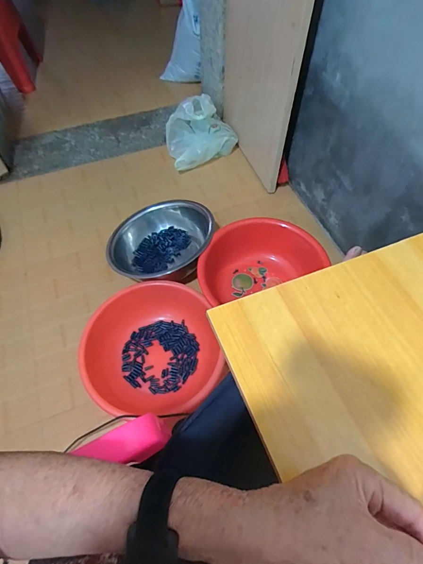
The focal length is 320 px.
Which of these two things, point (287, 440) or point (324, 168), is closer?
point (287, 440)

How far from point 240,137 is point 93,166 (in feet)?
1.978

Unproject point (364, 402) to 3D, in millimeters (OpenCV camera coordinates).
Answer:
(161, 127, 336)

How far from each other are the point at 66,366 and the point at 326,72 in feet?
3.486

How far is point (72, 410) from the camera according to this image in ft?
2.599

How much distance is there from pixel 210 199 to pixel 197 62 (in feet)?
2.560

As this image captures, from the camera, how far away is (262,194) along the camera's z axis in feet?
3.945

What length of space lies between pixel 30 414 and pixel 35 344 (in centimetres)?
20.4

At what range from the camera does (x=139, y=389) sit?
82.4cm

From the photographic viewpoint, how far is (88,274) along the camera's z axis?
1001 mm

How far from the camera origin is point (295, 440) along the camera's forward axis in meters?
0.319

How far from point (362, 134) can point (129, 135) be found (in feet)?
3.153

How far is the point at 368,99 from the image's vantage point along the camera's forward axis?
0.760 metres

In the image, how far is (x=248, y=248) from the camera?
95.0 centimetres

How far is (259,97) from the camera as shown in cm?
106.8

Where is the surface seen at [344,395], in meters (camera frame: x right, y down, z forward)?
(0.142, 0.120, 0.339)

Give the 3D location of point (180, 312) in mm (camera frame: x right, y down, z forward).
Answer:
(-91, 88, 919)

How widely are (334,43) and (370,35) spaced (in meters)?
0.129

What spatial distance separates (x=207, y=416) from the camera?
0.403 m

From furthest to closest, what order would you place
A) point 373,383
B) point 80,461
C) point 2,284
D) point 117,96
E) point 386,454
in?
point 117,96, point 2,284, point 373,383, point 386,454, point 80,461

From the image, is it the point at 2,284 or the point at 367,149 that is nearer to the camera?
the point at 367,149

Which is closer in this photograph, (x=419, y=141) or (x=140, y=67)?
(x=419, y=141)

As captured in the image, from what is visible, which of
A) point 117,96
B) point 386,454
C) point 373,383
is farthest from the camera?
point 117,96
